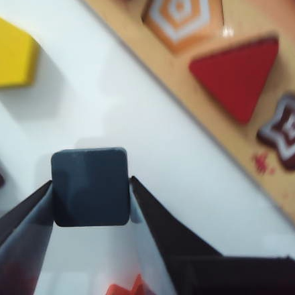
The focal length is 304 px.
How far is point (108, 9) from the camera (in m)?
0.142
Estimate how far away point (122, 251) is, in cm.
15.5
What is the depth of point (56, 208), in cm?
12.3
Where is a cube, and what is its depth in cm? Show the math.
Position in the image: (90, 186)
Edges: (89, 149), (92, 226)
Span in the image = sqrt((92 - 89)**2 + (226 - 149)**2) = 77 px
True span ~ 3.1 cm
Distance from the camera = focal length * true span / span in the image = 304 * 3.1 / 77 = 12.2 cm
